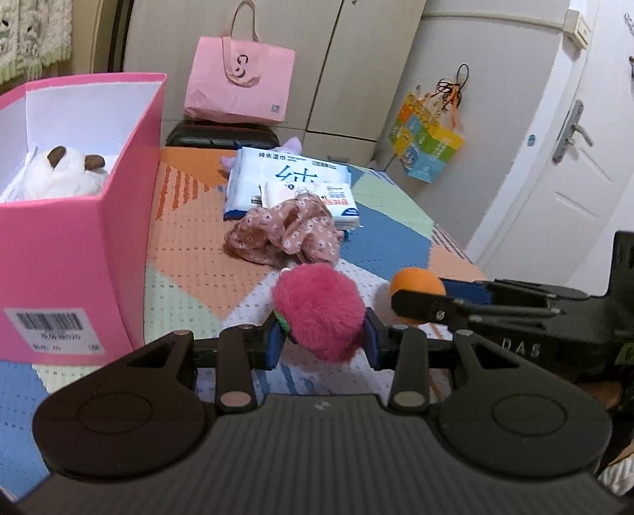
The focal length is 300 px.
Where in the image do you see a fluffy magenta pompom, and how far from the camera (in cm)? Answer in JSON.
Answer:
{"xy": [319, 311], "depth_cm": 12.1}

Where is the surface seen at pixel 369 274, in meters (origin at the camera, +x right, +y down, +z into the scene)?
(0.044, 0.027, 0.262)

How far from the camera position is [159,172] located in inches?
11.85

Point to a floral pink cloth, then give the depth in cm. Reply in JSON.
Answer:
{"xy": [285, 233], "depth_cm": 20.1}

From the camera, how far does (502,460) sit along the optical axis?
0.116 feet

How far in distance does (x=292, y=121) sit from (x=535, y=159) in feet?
2.74

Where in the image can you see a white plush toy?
(63,178)

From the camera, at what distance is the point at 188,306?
18.1cm

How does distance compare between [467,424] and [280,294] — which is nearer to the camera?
[467,424]

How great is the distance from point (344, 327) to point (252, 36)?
3.246 ft

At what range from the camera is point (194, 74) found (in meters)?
0.71

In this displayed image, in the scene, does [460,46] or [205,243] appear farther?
[460,46]

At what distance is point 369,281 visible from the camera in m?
0.25

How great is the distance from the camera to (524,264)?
933 mm

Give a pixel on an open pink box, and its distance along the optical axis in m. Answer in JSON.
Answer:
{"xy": [87, 237], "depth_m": 0.078}

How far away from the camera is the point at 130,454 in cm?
3.5

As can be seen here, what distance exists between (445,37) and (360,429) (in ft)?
3.99

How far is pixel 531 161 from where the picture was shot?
0.64 m

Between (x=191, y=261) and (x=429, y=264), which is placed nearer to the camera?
(x=191, y=261)

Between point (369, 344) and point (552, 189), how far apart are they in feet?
3.19

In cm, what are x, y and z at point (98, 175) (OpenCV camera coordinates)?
(-17.0, -5.3, 17.6)
